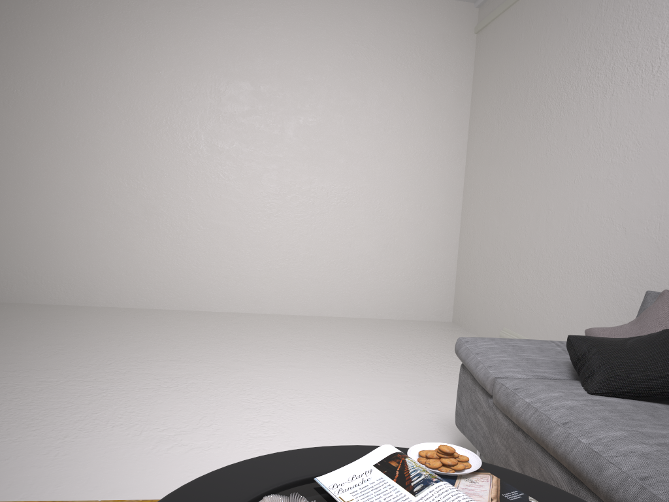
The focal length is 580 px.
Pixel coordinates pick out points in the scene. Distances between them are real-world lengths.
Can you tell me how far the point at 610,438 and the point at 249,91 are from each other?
470 centimetres

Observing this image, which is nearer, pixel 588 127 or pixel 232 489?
pixel 232 489

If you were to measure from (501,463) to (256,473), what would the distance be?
3.74ft

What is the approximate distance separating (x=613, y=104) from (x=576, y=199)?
2.10ft

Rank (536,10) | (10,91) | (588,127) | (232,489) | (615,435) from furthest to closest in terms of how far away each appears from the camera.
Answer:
(10,91) > (536,10) > (588,127) > (615,435) > (232,489)

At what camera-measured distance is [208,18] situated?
535 centimetres

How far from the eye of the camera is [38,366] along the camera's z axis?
11.0ft

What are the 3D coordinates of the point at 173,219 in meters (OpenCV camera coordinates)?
(-1.72, -0.30, 5.42)

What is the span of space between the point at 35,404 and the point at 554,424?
236cm

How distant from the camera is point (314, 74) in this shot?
555 cm

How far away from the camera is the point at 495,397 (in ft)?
6.90

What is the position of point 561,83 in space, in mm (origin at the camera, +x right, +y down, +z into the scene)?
(1438, -1187, 4083)

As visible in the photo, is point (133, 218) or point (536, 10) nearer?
point (536, 10)

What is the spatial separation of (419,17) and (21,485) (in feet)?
16.9

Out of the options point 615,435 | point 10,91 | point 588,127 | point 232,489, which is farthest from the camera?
point 10,91

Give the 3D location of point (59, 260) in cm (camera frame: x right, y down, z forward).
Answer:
(-272, 8, 527)

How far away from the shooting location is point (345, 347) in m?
4.44

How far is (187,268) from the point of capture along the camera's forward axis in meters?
5.47

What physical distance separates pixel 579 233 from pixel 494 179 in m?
1.50

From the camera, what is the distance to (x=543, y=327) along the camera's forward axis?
4119 millimetres

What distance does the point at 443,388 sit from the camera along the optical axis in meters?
3.53

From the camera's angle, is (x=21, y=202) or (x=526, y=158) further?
(x=21, y=202)

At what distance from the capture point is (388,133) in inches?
225
